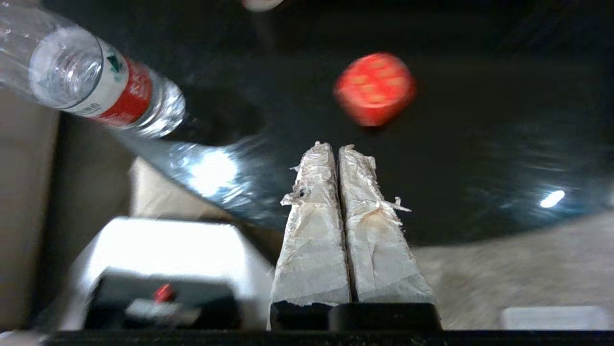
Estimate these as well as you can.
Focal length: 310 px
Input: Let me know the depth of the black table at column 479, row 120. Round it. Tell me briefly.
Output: Close to 12 inches.
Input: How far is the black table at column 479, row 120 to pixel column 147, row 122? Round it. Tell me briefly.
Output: Straight line: 13 inches.
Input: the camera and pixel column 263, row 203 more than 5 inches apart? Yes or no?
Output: yes
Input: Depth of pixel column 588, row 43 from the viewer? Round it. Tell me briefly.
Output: It's roughly 11 inches from the lens.
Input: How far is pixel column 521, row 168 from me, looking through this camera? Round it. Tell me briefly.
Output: Depth: 11 inches.
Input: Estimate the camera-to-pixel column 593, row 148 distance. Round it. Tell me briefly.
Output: Roughly 11 inches.
